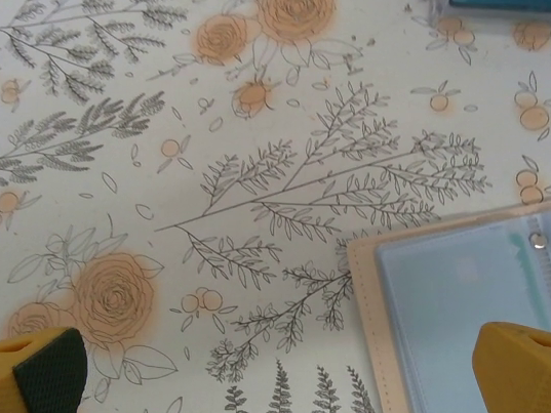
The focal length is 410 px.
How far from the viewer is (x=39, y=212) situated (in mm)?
203

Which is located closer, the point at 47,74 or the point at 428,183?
the point at 428,183

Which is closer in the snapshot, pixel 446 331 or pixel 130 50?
pixel 446 331

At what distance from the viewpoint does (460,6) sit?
19.1cm

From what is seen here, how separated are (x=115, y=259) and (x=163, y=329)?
1.62 inches

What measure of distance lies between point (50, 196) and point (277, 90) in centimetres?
12.7

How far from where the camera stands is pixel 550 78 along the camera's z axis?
0.621 feet

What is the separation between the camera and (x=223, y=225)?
0.630ft

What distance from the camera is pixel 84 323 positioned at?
0.625 ft

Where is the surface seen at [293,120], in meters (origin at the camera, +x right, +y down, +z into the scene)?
(0.009, -0.042, 0.198)

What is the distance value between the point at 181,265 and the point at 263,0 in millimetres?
145

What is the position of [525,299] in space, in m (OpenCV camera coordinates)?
(0.106, 0.040, 0.173)

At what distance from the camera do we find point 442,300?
17.6 centimetres

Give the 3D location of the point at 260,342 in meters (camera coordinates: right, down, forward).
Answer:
(-0.007, 0.061, 0.181)

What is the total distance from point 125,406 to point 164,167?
4.40 inches

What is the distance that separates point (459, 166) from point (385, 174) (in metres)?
0.03

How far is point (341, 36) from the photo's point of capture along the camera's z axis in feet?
0.67

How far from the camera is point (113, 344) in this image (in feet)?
0.61

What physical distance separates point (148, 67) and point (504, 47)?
18.0cm

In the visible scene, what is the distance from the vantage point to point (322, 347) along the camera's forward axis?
178 mm

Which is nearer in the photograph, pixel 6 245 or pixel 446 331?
pixel 446 331
